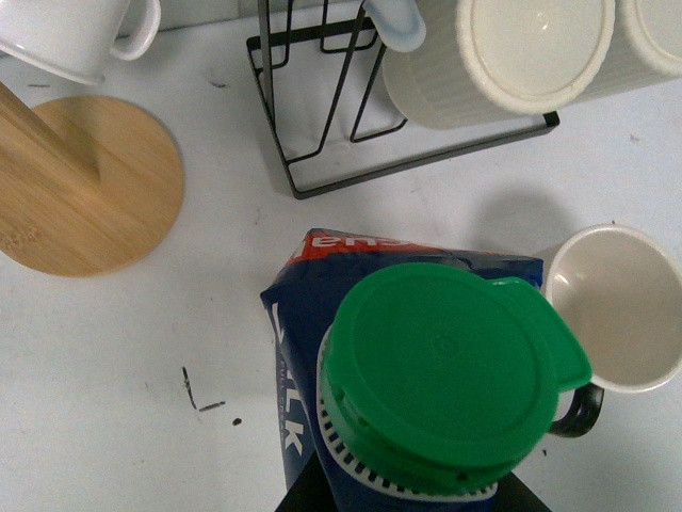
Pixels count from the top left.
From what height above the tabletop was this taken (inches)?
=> 11.6 in
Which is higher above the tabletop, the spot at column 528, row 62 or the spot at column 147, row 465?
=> the spot at column 528, row 62
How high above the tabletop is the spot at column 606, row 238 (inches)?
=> 2.9 in
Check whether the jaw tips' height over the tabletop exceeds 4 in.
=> yes
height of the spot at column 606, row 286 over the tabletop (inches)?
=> 1.4 in
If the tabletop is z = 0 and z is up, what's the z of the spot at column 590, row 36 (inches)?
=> 6.1 in
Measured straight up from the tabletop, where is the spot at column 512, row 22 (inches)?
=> 6.1 in
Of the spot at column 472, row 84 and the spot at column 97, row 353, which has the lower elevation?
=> the spot at column 97, row 353
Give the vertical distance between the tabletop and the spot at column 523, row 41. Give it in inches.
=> 6.0 in
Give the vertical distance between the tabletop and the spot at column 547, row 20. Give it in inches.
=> 6.2 in
